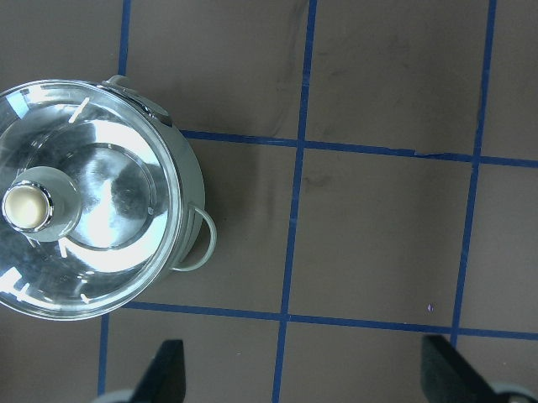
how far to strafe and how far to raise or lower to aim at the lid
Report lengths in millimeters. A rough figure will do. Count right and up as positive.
(-216, +41)
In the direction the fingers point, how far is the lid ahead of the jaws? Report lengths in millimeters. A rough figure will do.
283
